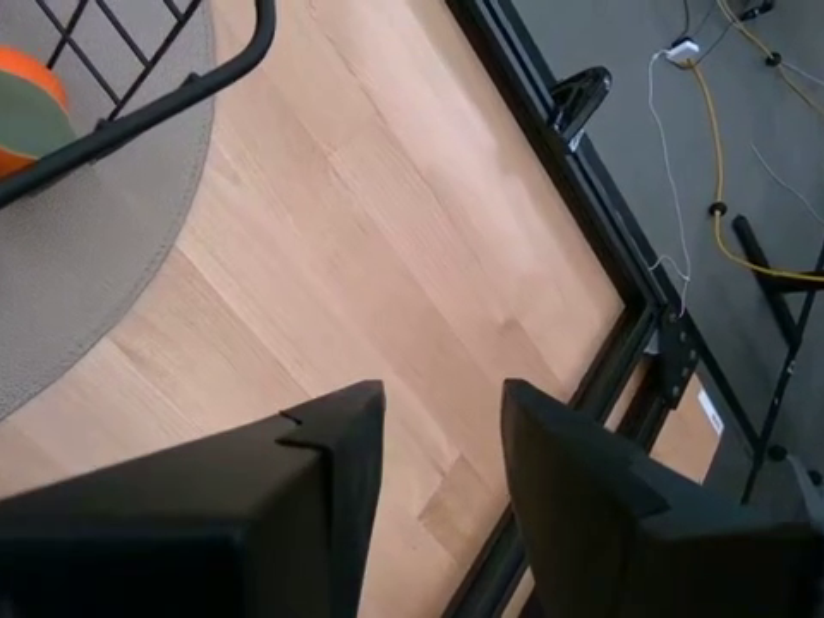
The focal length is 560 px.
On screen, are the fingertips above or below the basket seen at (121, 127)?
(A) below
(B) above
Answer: A
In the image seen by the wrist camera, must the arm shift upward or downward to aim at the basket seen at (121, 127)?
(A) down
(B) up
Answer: B
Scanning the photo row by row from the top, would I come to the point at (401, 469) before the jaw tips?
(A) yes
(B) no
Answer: B
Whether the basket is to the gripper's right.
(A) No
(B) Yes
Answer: A
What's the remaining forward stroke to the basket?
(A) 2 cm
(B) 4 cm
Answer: B
